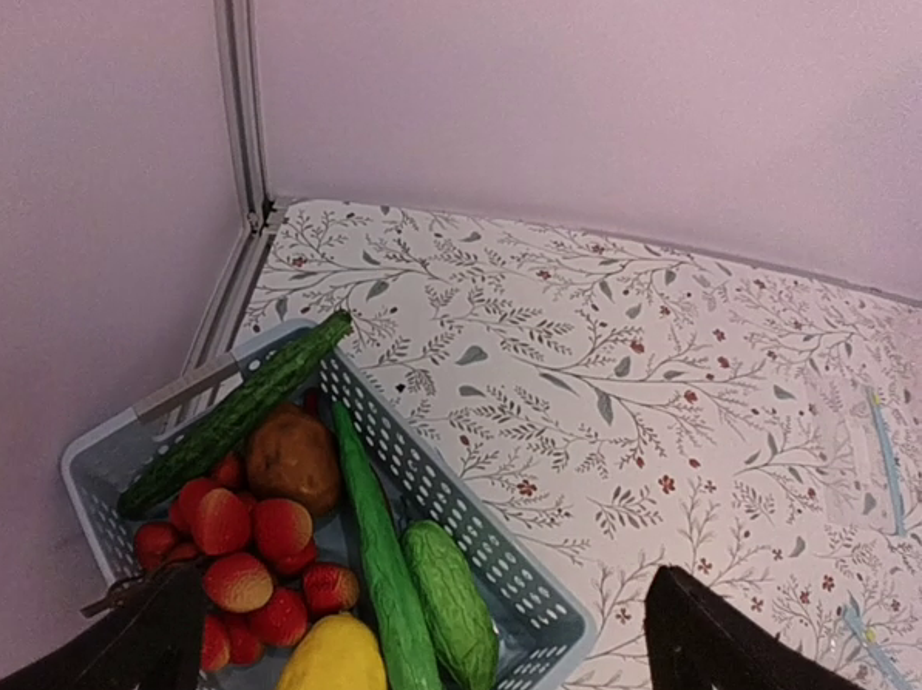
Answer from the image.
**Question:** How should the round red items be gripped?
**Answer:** Close the gripper gently around one at a time, so that it isn't squashed or its neighbours knocked.

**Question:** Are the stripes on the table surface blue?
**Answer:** It isn't striped; it has a leaf and flower pattern.

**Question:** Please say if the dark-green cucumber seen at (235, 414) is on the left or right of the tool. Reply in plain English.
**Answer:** Hmm, left.

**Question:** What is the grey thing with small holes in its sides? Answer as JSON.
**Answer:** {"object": "basket"}

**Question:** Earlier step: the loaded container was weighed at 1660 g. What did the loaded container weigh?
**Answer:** 1660 g

